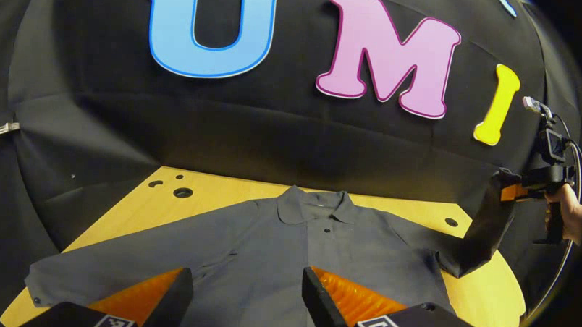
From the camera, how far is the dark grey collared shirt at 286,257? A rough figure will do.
Approx. 16 in
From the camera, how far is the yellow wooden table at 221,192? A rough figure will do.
Approx. 24 in
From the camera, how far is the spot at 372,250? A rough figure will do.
Approx. 18 in
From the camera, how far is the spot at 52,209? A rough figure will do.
Approx. 17 in
